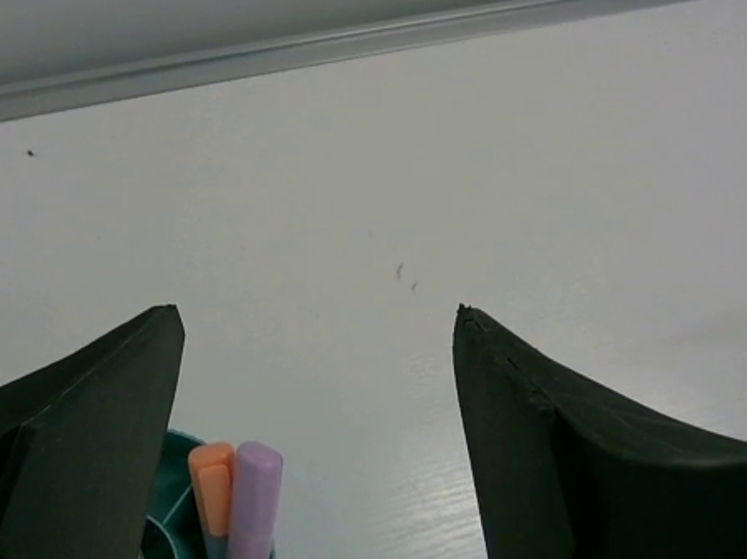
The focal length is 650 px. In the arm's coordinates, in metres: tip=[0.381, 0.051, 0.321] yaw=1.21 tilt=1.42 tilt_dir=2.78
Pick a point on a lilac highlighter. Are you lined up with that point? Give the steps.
Lilac highlighter: at (258, 465)
Going straight down, the gripper lands at: (322, 525)
Error right in the image ≈ -0.028 m
Error up in the image ≈ 0.007 m
Image right, in the arm's axes = (cos(yaw), sin(yaw)) = (cos(1.21), sin(1.21)) = (0.353, 0.936)
Image up, in the arm's axes = (-sin(yaw), cos(yaw)) = (-0.936, 0.353)
Move = error right × image right + error up × image up = -0.028 × (0.353, 0.936) + 0.007 × (-0.936, 0.353) = (-0.016, -0.024) m
Target = tip + move = (0.381, 0.051) + (-0.016, -0.024) = (0.365, 0.027) m
Length of the move = √((-0.016)² + (-0.024)²) = 0.029 m
Lined up (within 0.02 m)? 0.029 ≥ 0.02, so no
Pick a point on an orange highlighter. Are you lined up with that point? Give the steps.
Orange highlighter: at (210, 461)
Going straight down, the gripper lands at: (322, 525)
Error right in the image ≈ -0.054 m
Error up in the image ≈ 0.013 m
Image right, in the arm's axes = (cos(yaw), sin(yaw)) = (cos(1.21), sin(1.21)) = (0.353, 0.936)
Image up, in the arm's axes = (-sin(yaw), cos(yaw)) = (-0.936, 0.353)
Move = error right × image right + error up × image up = -0.054 × (0.353, 0.936) + 0.013 × (-0.936, 0.353) = (-0.031, -0.046) m
Target = tip + move = (0.381, 0.051) + (-0.031, -0.046) = (0.350, 0.005) m
Length of the move = √((-0.031)² + (-0.046)²) = 0.055 m
Lined up (within 0.02 m)? 0.055 ≥ 0.02, so no
